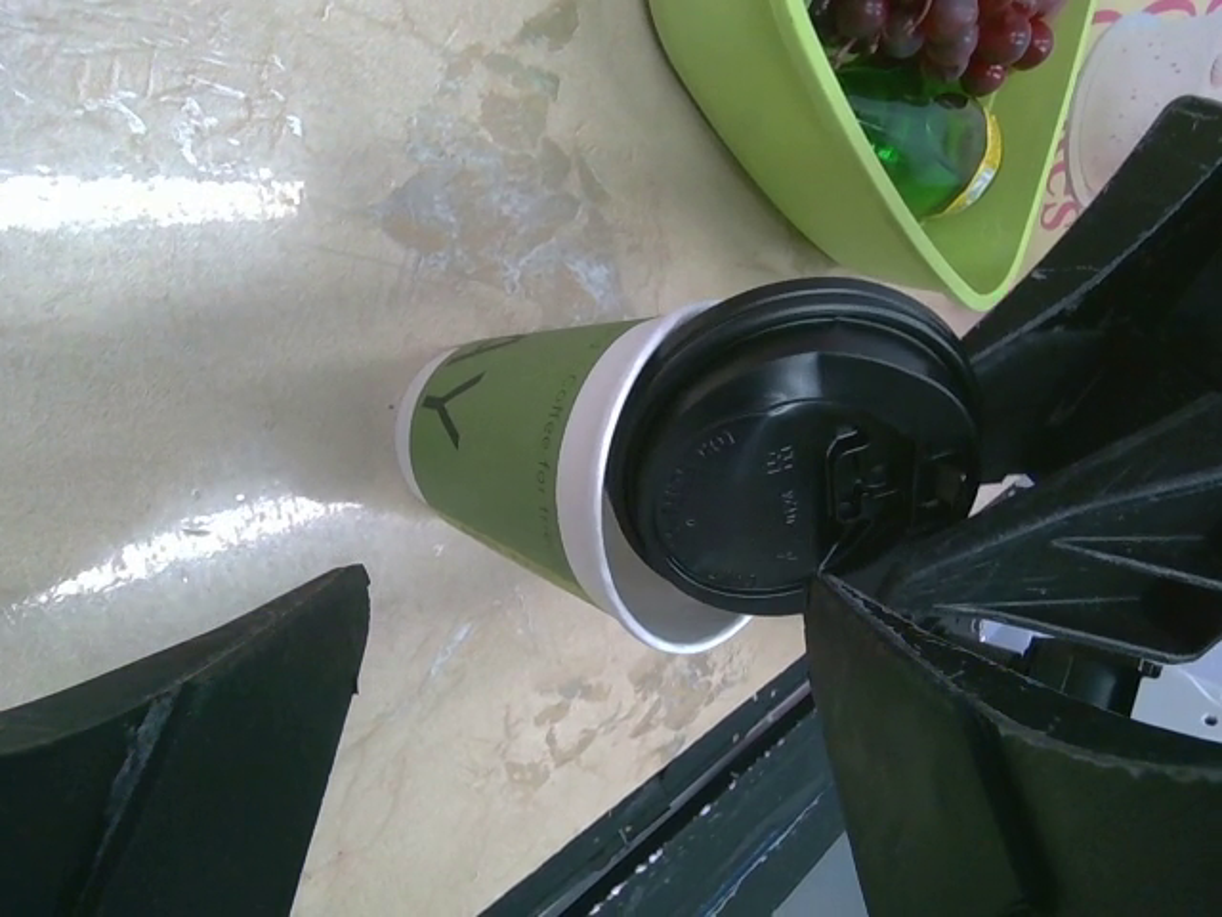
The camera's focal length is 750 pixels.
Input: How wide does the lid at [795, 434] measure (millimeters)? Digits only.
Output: 83
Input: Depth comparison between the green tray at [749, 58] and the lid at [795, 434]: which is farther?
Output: green tray
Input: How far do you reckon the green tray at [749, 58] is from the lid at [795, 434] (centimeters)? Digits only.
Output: 17.4
